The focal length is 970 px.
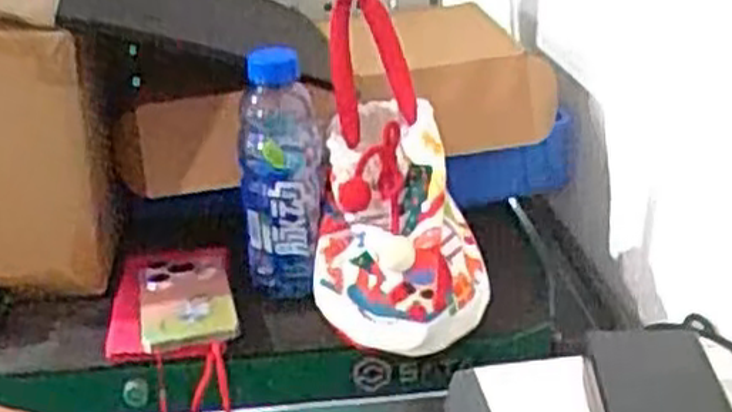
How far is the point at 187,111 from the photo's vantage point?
0.849 m

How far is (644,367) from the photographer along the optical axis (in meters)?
0.622

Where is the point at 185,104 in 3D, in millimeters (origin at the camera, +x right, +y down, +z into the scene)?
(-157, -88, 850)

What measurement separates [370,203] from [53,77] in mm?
266

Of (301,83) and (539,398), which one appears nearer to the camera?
(539,398)

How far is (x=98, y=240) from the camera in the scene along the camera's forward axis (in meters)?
0.827

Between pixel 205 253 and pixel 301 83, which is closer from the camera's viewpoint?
pixel 301 83

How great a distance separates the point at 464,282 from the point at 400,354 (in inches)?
2.88

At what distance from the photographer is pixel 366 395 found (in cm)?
76.6

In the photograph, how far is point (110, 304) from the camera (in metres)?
0.816

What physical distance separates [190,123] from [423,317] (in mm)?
279

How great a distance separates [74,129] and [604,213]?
0.533 m

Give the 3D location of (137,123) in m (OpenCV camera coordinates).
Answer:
(-0.206, -0.075, 0.883)

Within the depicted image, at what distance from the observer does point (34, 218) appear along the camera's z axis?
0.815m

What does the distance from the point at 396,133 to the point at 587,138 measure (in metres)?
0.288

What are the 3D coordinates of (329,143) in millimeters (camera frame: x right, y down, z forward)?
(-29, -50, 771)

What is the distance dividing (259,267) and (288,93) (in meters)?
0.148

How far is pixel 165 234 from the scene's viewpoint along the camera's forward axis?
89.4 cm

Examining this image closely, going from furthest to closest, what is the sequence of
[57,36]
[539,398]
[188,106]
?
1. [188,106]
2. [57,36]
3. [539,398]

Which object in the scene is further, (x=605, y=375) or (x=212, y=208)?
(x=212, y=208)

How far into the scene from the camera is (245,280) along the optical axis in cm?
83.2

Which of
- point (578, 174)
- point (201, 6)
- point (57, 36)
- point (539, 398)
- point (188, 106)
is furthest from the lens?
point (201, 6)

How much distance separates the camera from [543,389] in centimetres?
62.4
